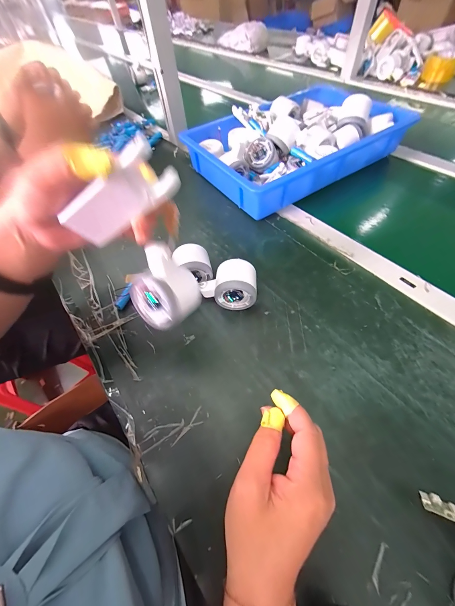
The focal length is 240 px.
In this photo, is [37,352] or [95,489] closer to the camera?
[95,489]

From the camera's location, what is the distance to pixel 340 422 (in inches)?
10.69

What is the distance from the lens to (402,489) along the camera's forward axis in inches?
9.31

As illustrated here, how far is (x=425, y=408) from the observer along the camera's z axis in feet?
0.896

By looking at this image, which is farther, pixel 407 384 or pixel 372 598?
pixel 407 384

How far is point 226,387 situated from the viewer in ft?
0.994

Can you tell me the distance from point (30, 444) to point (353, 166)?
2.141 feet

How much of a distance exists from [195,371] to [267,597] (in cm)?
20.2

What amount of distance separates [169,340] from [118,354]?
2.80 inches

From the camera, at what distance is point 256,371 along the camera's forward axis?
0.311 m

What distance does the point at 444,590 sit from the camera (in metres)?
0.198

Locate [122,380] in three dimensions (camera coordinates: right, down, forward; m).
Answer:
(-0.137, 0.100, 0.316)

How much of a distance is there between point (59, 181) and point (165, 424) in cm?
25.9

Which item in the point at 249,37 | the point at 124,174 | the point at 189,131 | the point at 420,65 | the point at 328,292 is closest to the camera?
the point at 124,174

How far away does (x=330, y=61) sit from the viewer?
34.90 inches

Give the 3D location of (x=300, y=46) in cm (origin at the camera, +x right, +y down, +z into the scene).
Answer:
(30.0, -105.0, 99.4)

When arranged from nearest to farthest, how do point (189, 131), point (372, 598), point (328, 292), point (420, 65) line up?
point (372, 598)
point (328, 292)
point (189, 131)
point (420, 65)

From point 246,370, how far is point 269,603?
189 millimetres

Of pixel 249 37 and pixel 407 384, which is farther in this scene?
pixel 249 37

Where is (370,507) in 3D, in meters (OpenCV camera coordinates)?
(0.136, 0.195, 0.231)

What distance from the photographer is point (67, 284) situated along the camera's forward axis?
0.411 m

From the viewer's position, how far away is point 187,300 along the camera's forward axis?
10.52 inches

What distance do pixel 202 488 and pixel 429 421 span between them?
0.253 m
